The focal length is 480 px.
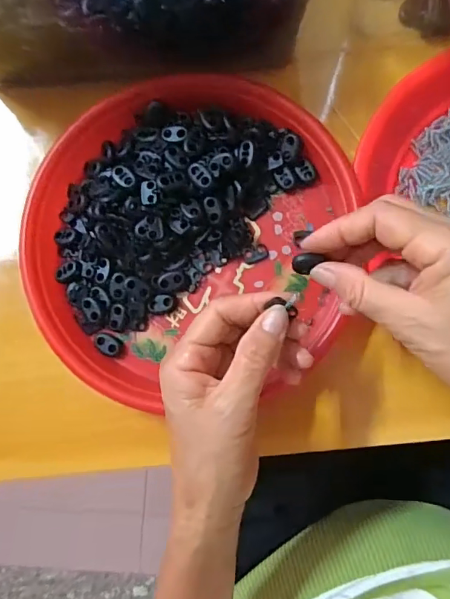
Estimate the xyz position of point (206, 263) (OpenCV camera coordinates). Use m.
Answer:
(-0.013, -0.027, 0.358)

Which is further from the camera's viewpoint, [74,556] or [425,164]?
[74,556]

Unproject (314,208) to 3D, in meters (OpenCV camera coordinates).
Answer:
(0.067, -0.068, 0.354)

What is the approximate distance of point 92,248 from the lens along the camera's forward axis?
0.360 meters

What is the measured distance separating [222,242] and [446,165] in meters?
0.173

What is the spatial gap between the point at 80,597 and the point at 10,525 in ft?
0.650

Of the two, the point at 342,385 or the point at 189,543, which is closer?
the point at 189,543

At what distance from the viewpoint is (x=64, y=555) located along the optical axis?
94.2 cm

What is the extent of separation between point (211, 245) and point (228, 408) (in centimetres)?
14.2

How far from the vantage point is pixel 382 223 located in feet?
0.768

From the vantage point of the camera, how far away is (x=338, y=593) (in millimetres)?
318

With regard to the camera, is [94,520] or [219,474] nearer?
[219,474]

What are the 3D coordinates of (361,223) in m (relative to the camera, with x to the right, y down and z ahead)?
(0.070, -0.039, 0.242)

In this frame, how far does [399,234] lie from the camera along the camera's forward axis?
230 mm

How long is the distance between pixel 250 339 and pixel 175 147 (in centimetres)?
16.4

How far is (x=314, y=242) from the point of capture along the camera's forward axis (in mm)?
260

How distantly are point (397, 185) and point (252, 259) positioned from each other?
120 millimetres

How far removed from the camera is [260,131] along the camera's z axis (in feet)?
1.131

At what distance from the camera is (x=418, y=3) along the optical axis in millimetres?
357

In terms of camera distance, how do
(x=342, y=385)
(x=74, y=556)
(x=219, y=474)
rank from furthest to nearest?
(x=74, y=556)
(x=342, y=385)
(x=219, y=474)

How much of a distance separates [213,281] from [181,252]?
0.032 meters

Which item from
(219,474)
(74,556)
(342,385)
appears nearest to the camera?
(219,474)

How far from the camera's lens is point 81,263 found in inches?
14.24
